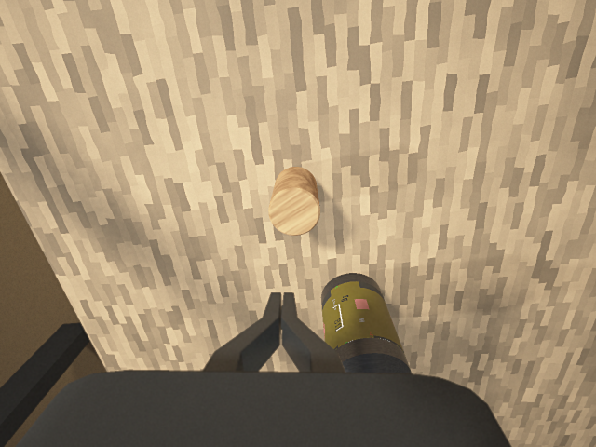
farthest of the cylinder located at (x=294, y=202) and the point at (x=565, y=238):
point at (x=565, y=238)
farthest of the bottle located at (x=360, y=326) and the point at (x=263, y=291):
point at (x=263, y=291)
farthest of the point at (x=158, y=191) and the point at (x=42, y=386):
point at (x=42, y=386)
